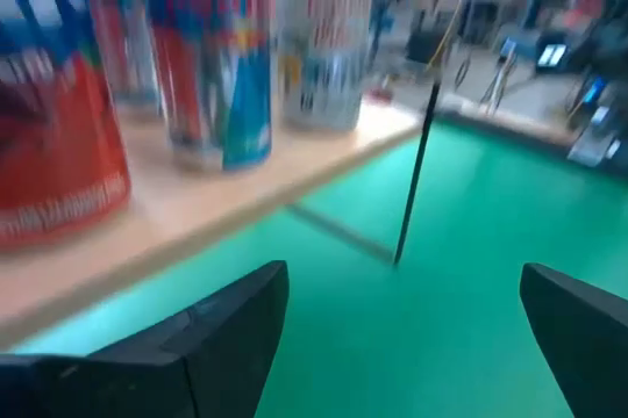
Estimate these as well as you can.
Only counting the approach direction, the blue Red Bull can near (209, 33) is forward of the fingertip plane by 8 centimeters.
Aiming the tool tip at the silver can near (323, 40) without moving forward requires 4 centimeters left and 8 centimeters up.
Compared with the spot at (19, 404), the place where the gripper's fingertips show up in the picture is higher.
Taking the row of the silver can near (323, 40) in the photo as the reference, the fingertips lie below it.
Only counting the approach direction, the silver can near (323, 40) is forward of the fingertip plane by 14 centimeters.
